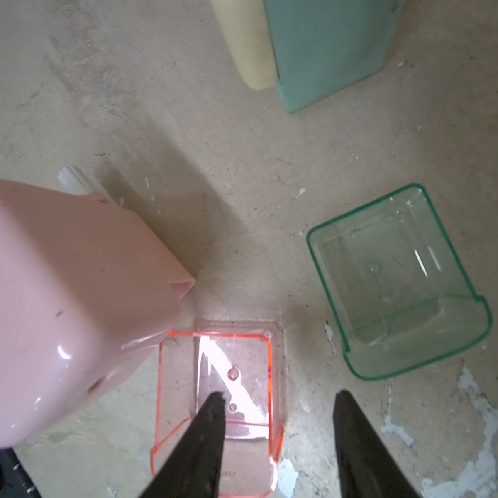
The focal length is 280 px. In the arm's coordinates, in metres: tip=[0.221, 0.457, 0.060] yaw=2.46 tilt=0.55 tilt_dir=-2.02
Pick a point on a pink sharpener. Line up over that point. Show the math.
Pink sharpener: pixel (21, 301)
Going straight down, the gripper lands at: (291, 361)
Error right in the image ~ -0.067 m
Error up in the image ~ 0.035 m
Image right, in the arm's axes = (cos(yaw), sin(yaw)) = (cos(2.46), sin(2.46)) = (-0.777, 0.630)
Image up, in the arm's axes = (-sin(yaw), cos(yaw)) = (-0.630, -0.777)
Move = error right * image right + error up * image up = -0.067 * (-0.777, 0.630) + 0.035 * (-0.630, -0.777) = (0.030, -0.069) m
Target = tip + move = (0.221, 0.457) + (0.030, -0.069) = (0.251, 0.388) m
Length of the move = sqrt(0.030**2 + (-0.069)**2) = 0.075 m
Lined up before moving (within 0.02 m)? 0.075 >= 0.02, so no
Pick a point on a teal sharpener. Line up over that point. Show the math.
Teal sharpener: pixel (311, 42)
Going straight down, the gripper lands at: (291, 361)
Error right in the image ~ 0.012 m
Error up in the image ~ 0.119 m
Image right, in the arm's axes = (cos(yaw), sin(yaw)) = (cos(2.46), sin(2.46)) = (-0.777, 0.630)
Image up, in the arm's axes = (-sin(yaw), cos(yaw)) = (-0.630, -0.777)
Move = error right * image right + error up * image up = 0.012 * (-0.777, 0.630) + 0.119 * (-0.630, -0.777) = (-0.084, -0.085) m
Target = tip + move = (0.221, 0.457) + (-0.084, -0.085) = (0.137, 0.372) m
Length of the move = sqrt((-0.084)**2 + (-0.085)**2) = 0.120 m
Lined up before moving (within 0.02 m)? 0.120 >= 0.02, so no
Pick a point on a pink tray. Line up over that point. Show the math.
Pink tray: pixel (225, 358)
Going straight down, the gripper lands at: (291, 361)
Error right in the image ~ -0.036 m
Error up in the image ~ -0.001 m
Image right, in the arm's axes = (cos(yaw), sin(yaw)) = (cos(2.46), sin(2.46)) = (-0.777, 0.630)
Image up, in the arm's axes = (-sin(yaw), cos(yaw)) = (-0.630, -0.777)
Move = error right * image right + error up * image up = -0.036 * (-0.777, 0.630) + (-0.001) * (-0.630, -0.777) = (0.029, -0.022) m
Target = tip + move = (0.221, 0.457) + (0.029, -0.022) = (0.250, 0.435) m
Length of the move = sqrt(0.029**2 + (-0.022)**2) = 0.036 m
Lined up before moving (within 0.02 m)? 0.036 >= 0.02, so no
